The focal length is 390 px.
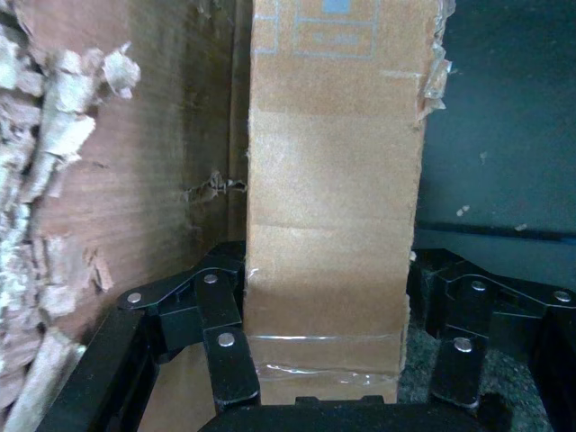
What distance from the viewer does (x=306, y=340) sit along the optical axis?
128 mm

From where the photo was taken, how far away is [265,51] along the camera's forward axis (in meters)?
0.113

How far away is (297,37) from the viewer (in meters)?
0.113

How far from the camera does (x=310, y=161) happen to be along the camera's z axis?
119 mm

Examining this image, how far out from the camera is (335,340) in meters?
0.128

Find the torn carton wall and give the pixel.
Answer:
(135, 180)

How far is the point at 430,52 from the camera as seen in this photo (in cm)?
11.2

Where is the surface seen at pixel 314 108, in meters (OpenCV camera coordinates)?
(0.008, -0.032, 0.116)

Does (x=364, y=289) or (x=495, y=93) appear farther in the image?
(x=495, y=93)

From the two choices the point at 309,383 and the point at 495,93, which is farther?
the point at 495,93

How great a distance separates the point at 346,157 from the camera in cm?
11.8

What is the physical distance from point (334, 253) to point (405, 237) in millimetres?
23

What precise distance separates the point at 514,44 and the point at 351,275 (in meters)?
0.237

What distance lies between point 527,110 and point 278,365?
253 millimetres

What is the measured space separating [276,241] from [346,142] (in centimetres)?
3.7

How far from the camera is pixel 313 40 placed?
4.43 inches

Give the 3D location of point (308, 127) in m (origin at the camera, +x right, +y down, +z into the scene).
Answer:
(0.006, -0.026, 0.117)

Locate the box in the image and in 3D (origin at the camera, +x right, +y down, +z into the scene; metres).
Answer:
(332,180), at (0.014, -0.011, 0.119)
